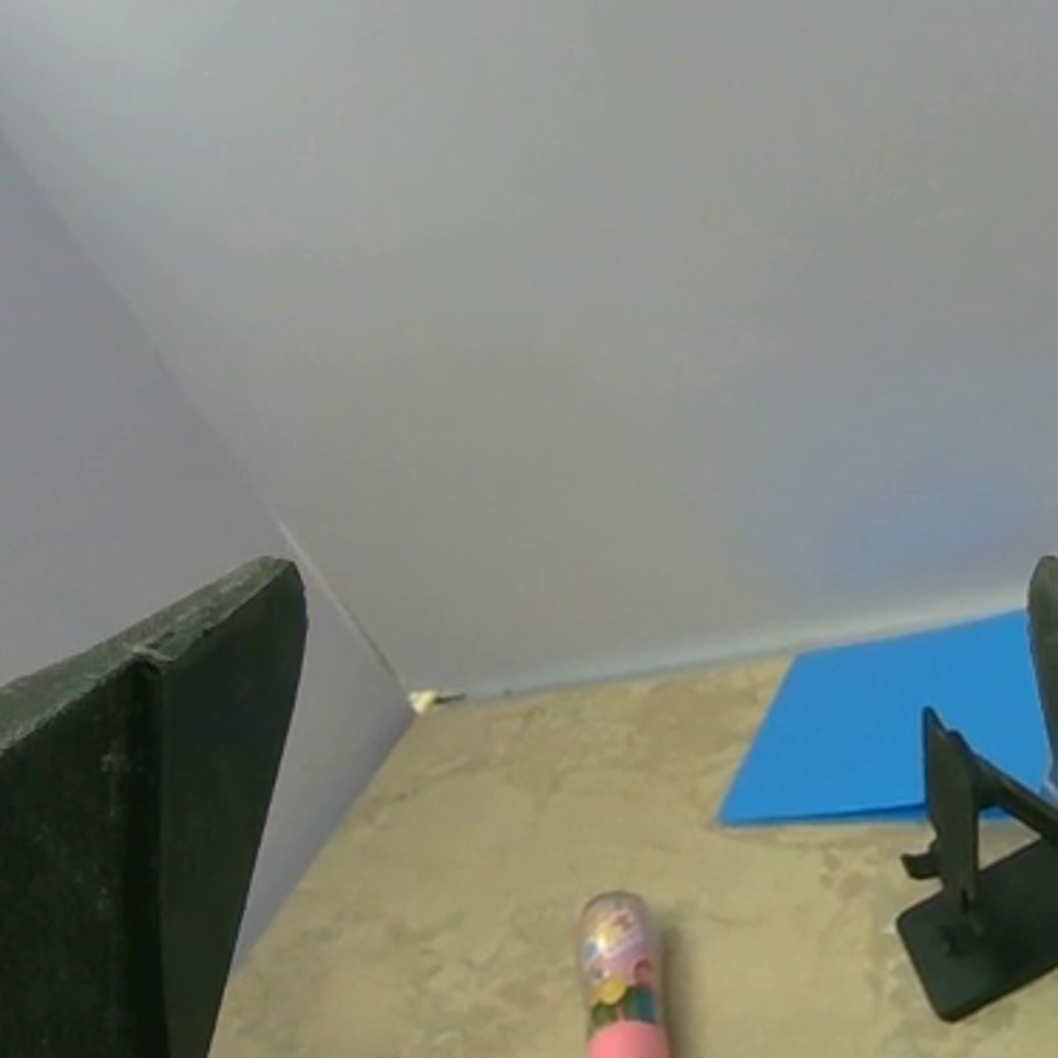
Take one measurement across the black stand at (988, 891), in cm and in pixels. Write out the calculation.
Real span ≈ 12.7 cm
Edge pixels: (922, 733), (1026, 982)
Apparent span = √((1026 − 922)² + (982 − 733)²) = 270 px
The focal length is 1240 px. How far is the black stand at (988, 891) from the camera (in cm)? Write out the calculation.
Distance from the camera = focal length × real span ÷ apparent span = 1240 × 12.7 ÷ 270 = 58.3 cm
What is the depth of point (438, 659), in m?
1.109
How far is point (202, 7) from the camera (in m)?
0.811
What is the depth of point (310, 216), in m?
0.877
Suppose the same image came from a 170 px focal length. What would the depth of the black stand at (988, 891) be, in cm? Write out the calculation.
Distance from the camera = focal length × real span ÷ apparent span = 170 × 12.7 ÷ 270 = 8.0 cm
